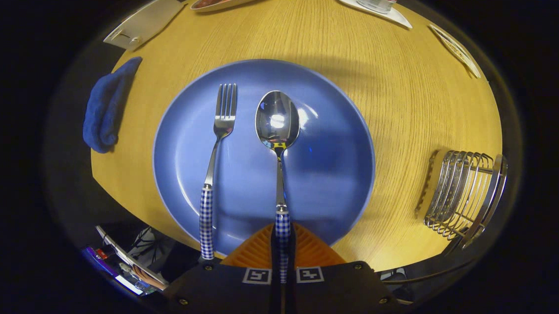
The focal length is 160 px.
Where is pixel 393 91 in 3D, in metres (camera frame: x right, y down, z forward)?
(0.121, -0.082, 0.128)

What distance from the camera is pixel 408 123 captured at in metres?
0.128

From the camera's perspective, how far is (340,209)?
129 millimetres

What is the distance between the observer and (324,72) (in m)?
0.137

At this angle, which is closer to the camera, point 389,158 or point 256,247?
point 256,247

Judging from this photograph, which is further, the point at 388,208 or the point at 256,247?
the point at 388,208

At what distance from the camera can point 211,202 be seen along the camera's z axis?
13.1 centimetres

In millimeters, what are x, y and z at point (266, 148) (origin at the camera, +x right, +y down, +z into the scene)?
(-12, -8, 143)

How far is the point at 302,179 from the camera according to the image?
14.0cm

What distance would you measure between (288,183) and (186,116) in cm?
12.7

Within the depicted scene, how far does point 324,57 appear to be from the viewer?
136 mm

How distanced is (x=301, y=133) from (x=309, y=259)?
111mm

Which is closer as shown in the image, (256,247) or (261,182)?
(256,247)

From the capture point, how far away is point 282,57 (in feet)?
0.461

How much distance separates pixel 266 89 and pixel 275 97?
0.013 meters

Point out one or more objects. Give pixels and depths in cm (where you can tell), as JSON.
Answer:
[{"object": "fork", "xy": [213, 146], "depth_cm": 14.8}, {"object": "card", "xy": [456, 49]}, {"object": "white flat case", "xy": [144, 22]}, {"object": "folded blue cloth", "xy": [107, 106]}, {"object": "white coaster", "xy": [396, 18]}, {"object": "round wooden table", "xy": [409, 91], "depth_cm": 12.5}]

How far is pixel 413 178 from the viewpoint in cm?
13.0

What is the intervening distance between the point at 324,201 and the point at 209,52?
237 millimetres
